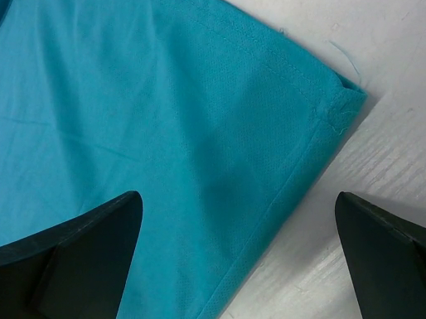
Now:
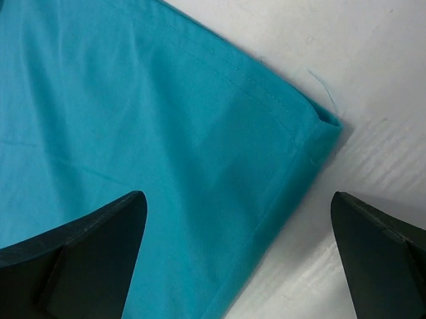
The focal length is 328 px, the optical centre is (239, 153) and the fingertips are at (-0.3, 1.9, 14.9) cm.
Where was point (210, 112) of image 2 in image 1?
[227, 85]
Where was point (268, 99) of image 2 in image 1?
[288, 69]
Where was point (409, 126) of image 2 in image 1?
out of view
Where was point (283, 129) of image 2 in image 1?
[304, 99]
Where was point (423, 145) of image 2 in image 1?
out of view
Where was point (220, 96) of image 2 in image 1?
[239, 69]
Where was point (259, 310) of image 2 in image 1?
[270, 300]
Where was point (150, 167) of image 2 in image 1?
[163, 143]
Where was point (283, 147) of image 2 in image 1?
[303, 118]
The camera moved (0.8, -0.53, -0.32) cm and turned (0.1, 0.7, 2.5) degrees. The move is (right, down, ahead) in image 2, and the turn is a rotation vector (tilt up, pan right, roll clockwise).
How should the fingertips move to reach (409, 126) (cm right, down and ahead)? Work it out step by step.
Match in image 1: out of view, so can't triangulate
Depth ≈ 13.5 cm
Right of the camera = (x - centre x) * depth / focal length = (409 - 239) * 13.5 / 328 = 7.0 cm
Down from the camera = (y - centre y) * depth / focal length = (126 - 153) * 13.5 / 328 = -1.1 cm
Offset = (right, down, depth) - fingertips = (7.0, -1.1, 13.5) - (-0.3, 1.9, 14.9) = (7.3, -3.0, -1.4) cm
Between the fingers? no
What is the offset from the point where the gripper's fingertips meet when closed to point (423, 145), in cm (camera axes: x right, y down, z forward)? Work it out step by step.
Match in image 1: out of view, so can't triangulate
Depth ≈ 13.3 cm
Right of the camera = (x - centre x) * depth / focal length = (423 - 239) * 13.3 / 328 = 7.5 cm
Down from the camera = (y - centre y) * depth / focal length = (145 - 153) * 13.3 / 328 = -0.3 cm
Offset = (right, down, depth) - fingertips = (7.5, -0.3, 13.3) - (-0.3, 1.9, 14.9) = (7.8, -2.2, -1.6) cm
Between the fingers? no
